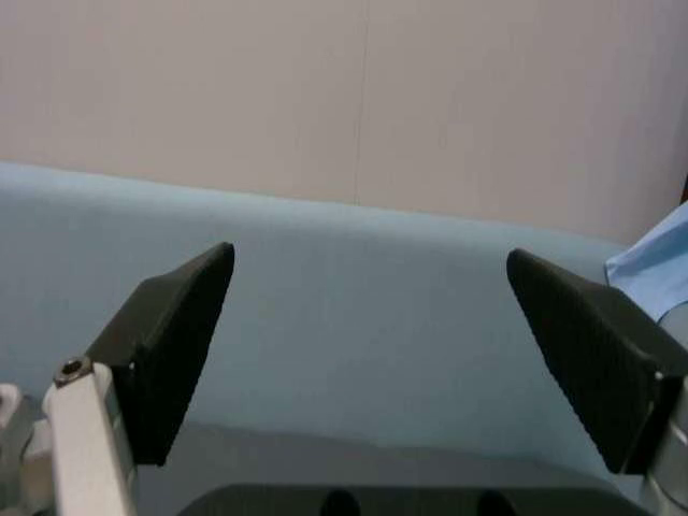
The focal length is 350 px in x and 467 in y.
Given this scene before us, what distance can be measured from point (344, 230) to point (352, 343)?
183 mm

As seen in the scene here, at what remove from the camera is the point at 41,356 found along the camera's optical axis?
0.740 metres

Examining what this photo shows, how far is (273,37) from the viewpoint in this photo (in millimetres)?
736

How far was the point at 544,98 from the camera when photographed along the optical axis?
747 millimetres

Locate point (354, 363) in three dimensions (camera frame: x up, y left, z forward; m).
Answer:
(-0.170, -0.029, 0.754)

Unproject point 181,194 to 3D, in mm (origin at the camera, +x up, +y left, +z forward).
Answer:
(106, 348, 754)

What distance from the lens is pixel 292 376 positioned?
767mm

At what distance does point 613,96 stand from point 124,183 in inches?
41.99

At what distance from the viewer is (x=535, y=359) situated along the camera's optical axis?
28.63 inches

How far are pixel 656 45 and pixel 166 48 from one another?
40.74 inches

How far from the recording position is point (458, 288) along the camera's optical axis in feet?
2.358

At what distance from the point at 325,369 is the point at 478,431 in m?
0.354

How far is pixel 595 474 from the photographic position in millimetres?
757

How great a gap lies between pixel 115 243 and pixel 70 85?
278 mm

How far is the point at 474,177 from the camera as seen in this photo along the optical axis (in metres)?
0.780

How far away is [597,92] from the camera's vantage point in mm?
741

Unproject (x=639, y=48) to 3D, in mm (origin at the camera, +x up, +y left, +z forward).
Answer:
(331, -628, 724)

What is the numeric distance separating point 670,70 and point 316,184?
0.773 meters
